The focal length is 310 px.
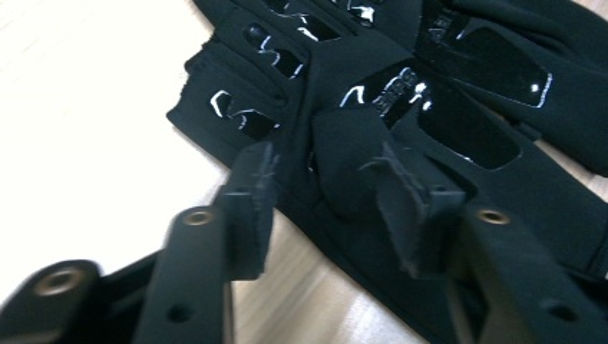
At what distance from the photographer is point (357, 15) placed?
0.162 meters

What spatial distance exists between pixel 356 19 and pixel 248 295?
0.142 metres

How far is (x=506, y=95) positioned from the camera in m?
0.152

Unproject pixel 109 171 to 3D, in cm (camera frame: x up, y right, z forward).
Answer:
(0.0, -7.9, 12.5)

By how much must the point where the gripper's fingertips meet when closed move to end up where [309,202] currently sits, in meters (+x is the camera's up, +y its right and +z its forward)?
(-0.009, -0.008, 0.002)

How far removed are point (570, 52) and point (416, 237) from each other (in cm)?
16.8

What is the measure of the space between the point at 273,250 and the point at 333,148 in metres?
0.047

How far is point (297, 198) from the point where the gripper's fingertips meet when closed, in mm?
15

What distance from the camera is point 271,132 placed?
0.416 ft

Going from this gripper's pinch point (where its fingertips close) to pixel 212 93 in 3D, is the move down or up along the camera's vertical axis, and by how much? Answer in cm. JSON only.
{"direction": "up", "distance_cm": 3.5}

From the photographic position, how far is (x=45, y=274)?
0.187 feet

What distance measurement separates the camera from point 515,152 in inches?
5.58

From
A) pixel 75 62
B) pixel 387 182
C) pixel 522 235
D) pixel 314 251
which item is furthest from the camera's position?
pixel 75 62

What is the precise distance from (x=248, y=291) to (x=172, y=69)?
10.5 cm

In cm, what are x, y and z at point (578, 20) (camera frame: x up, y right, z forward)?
(8.5, 15.4, 17.4)

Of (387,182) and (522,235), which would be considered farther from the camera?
(387,182)

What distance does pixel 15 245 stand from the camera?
4.40 inches

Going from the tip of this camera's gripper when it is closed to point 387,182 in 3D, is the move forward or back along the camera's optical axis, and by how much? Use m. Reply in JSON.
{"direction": "back", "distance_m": 0.018}

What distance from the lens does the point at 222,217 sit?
7.3cm

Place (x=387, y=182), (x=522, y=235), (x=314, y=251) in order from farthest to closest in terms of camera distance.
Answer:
(x=314, y=251) → (x=387, y=182) → (x=522, y=235)

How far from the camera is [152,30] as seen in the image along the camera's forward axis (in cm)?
15.0

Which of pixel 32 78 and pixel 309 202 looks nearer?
pixel 309 202

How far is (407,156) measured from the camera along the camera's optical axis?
3.71 inches

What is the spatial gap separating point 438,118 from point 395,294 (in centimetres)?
8.2

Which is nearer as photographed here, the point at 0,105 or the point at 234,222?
the point at 234,222

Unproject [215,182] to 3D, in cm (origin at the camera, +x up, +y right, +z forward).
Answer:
(-0.4, -3.6, 12.8)
